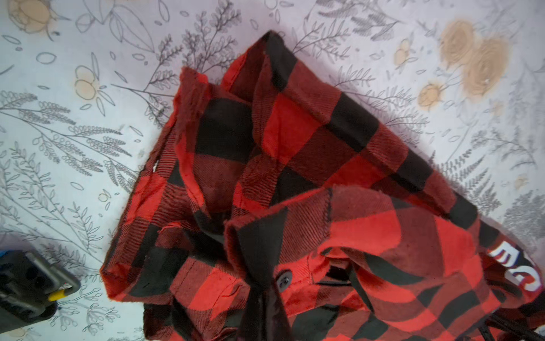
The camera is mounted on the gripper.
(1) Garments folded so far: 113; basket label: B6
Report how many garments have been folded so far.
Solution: 113 garments
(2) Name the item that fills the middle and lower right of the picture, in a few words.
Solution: A checked flannel shirt
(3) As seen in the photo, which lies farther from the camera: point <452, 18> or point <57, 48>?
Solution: Point <452, 18>
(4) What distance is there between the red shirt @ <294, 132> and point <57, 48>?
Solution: 147 mm
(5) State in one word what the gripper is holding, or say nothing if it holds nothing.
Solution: Nothing
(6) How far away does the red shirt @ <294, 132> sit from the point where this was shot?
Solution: 138 mm
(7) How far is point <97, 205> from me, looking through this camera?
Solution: 140 mm
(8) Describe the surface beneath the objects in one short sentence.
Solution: It is a white surface printed with grey plants and pale orange flowers.
